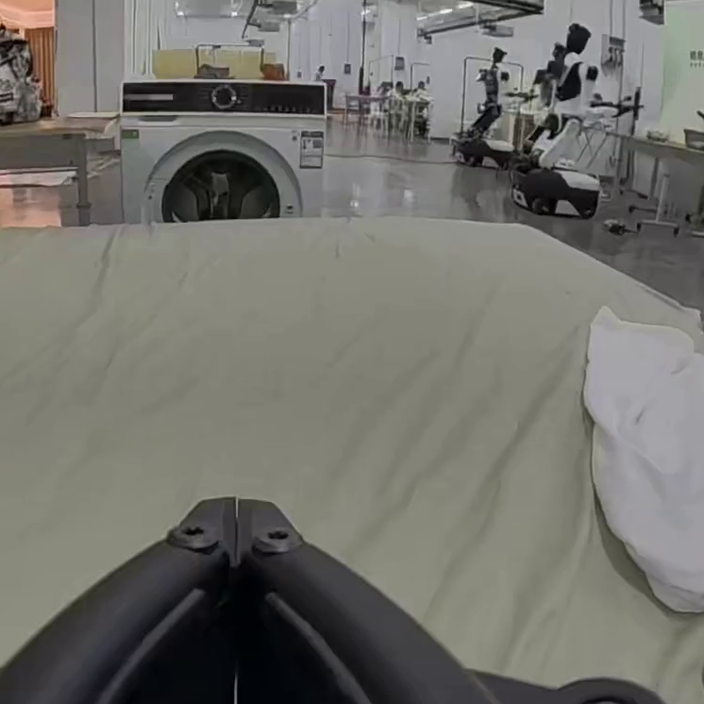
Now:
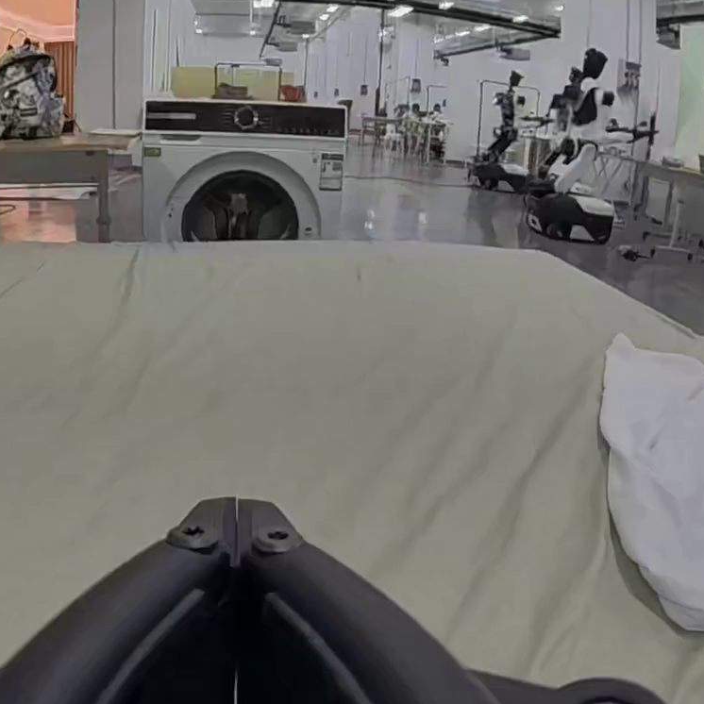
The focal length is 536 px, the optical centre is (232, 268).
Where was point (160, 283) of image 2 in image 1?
[136, 265]
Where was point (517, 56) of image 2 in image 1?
[501, 32]
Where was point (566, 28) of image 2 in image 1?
[549, 4]
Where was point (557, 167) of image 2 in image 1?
[541, 142]
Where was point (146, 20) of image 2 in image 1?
[126, 3]
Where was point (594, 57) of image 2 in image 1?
[577, 32]
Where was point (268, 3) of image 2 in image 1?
out of view
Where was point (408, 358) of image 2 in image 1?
[386, 334]
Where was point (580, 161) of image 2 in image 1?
[565, 136]
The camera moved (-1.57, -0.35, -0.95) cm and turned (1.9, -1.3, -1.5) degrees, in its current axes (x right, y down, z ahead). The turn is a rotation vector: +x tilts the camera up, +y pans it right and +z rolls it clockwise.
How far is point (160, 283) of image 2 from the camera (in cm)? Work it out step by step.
Match in image 1: (136, 265)
Lens distortion: small
Corrected for the turn = (136, 265) rotated by (-1.9, 1.3, 1.5) degrees = (148, 280)
Parallax in x = 148 - 160 = -12 px
Pixels from centre = 148 - 232 = -84 px
Depth = (focal length * move right - pixels from centre * move ahead) / parallax = (536 * (-1.57) - (-84) * (-0.95)) / (-12) = (-841.52 - 79.8) / (-12) = -921.32 / (-12) = 76.8 cm
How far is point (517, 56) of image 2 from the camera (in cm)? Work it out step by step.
Match in image 1: (501, 32)
Lens distortion: too large to triangulate
Estimated depth: about 666.9 cm
